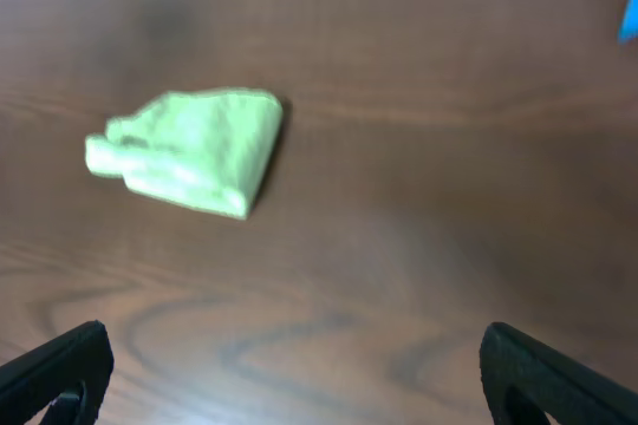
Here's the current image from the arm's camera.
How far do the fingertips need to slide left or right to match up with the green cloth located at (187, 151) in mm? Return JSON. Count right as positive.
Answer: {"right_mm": -93}
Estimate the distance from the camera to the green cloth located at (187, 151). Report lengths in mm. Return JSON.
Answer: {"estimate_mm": 343}
